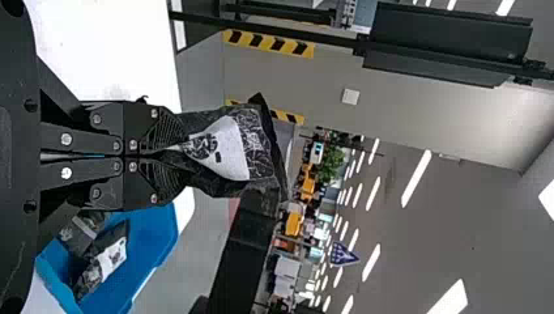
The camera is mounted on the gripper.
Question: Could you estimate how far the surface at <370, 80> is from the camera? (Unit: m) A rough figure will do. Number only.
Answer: 2.3

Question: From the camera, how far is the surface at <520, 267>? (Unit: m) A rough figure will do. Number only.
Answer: 2.1

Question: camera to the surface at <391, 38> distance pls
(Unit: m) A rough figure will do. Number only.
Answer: 1.4

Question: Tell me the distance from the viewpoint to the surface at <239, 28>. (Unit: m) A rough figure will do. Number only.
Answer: 1.6

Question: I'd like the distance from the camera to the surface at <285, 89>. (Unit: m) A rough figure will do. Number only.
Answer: 2.5

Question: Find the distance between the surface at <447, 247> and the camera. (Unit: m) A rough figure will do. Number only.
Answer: 3.1

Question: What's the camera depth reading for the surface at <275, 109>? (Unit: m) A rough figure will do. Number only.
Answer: 2.7

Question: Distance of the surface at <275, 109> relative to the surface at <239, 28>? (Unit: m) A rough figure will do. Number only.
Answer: 1.1

